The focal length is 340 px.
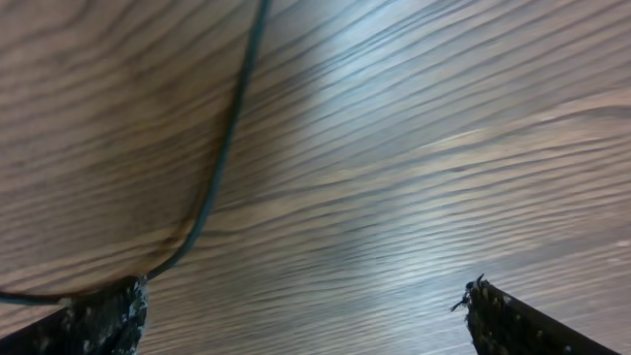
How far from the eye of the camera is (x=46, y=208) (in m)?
0.160

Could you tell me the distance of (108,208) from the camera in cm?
16.2

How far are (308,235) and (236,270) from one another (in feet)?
0.140

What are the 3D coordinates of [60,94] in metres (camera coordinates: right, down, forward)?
(-0.112, -0.037, 0.145)

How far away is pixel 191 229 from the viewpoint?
0.156 metres

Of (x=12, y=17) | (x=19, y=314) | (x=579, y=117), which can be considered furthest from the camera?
(x=19, y=314)

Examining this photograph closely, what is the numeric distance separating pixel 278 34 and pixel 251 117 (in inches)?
1.46

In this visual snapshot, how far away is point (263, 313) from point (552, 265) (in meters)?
0.160

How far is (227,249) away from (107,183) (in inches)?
2.57

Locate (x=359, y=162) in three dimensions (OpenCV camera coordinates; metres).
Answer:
(0.021, -0.007, 0.160)

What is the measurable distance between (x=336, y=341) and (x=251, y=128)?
0.129 m

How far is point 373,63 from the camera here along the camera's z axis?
146 mm

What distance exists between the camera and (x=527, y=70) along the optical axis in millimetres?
150

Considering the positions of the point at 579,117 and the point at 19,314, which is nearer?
the point at 579,117

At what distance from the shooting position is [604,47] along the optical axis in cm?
14.8

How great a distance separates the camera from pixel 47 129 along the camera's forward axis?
149mm

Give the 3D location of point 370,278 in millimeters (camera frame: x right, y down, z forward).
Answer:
(29, 54, 179)

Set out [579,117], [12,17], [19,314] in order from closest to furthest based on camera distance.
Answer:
[12,17] < [579,117] < [19,314]

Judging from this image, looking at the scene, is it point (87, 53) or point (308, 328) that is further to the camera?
point (308, 328)

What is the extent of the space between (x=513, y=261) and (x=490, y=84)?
0.096 metres

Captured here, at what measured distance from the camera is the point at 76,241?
16.6 centimetres

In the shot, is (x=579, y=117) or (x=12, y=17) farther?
(x=579, y=117)

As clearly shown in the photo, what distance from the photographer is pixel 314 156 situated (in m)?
0.158
